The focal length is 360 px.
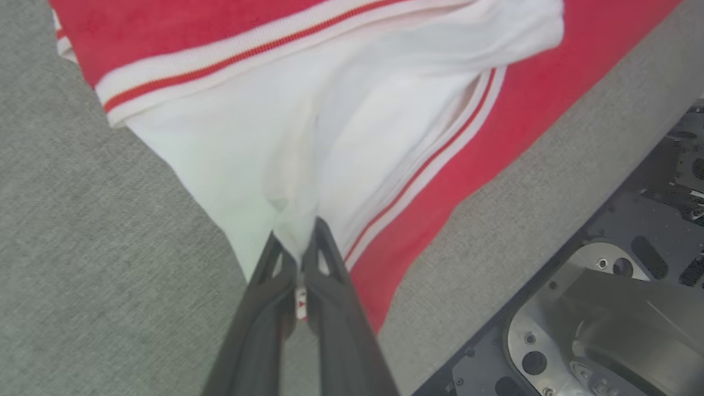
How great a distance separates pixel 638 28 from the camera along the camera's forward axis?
19.2 cm

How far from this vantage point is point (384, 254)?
0.167 metres

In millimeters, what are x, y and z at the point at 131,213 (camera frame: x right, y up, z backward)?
(-94, -6, -145)

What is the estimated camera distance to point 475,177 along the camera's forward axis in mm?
177

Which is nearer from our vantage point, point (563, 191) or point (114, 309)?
point (114, 309)

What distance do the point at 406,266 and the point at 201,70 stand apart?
12.3cm

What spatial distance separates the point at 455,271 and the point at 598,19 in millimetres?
144

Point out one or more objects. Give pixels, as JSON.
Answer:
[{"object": "white sleeve", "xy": [260, 140]}]

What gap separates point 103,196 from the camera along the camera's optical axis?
0.468 feet

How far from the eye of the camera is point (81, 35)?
13.6 cm

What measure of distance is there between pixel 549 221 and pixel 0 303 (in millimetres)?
257

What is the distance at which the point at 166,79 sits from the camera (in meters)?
0.137

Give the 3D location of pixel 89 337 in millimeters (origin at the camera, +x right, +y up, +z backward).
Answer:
(-113, -61, -143)

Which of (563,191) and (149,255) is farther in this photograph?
(563,191)

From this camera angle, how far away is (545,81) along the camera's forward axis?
181mm

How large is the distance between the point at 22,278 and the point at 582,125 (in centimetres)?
27.3

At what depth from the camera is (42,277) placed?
139 millimetres
